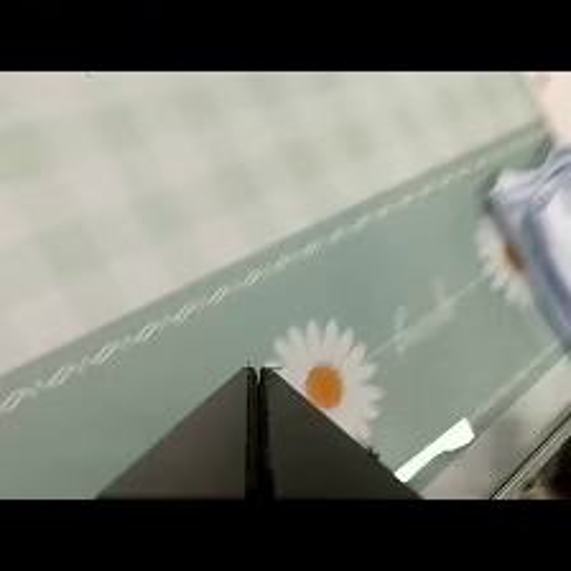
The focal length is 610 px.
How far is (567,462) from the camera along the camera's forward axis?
25.01 inches

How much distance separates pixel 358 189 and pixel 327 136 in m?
0.059

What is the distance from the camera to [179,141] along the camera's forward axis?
498 mm

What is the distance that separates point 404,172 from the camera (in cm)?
62.9

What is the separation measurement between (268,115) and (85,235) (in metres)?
0.209

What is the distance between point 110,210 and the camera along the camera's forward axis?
0.456 meters

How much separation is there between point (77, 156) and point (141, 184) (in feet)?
0.167

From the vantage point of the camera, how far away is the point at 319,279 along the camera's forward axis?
1.785ft

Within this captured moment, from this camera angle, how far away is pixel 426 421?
0.573 meters

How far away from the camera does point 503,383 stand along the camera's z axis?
63.8 centimetres

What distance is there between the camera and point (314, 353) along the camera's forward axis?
1.720 feet

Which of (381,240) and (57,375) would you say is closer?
(57,375)

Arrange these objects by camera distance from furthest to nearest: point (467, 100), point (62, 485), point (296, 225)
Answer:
point (467, 100) > point (296, 225) > point (62, 485)

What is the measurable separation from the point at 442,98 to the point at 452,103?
0.62 inches

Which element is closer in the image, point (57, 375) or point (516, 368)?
point (57, 375)

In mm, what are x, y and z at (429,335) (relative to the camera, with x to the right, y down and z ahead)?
(160, 39, 599)

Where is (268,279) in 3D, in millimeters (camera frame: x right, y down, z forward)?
(2, -14, 516)

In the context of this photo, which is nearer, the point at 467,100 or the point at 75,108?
the point at 75,108

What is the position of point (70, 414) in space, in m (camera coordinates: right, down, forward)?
(-0.132, 0.080, 0.412)

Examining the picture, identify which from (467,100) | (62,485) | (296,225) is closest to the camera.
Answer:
(62,485)

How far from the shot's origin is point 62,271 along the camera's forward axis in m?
0.428

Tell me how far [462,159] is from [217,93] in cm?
30.4

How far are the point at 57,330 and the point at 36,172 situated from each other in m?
0.114
